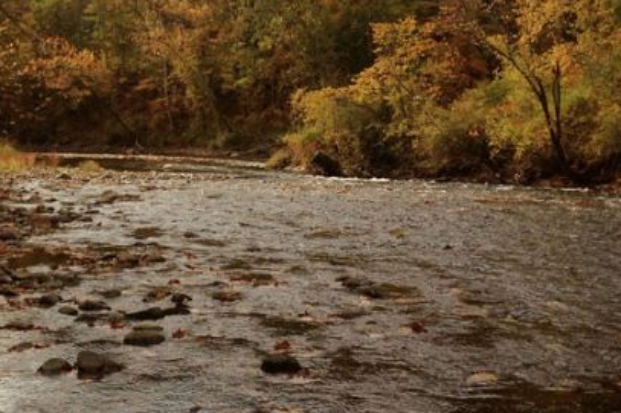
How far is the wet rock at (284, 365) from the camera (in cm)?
708.2
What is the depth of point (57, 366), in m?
7.100
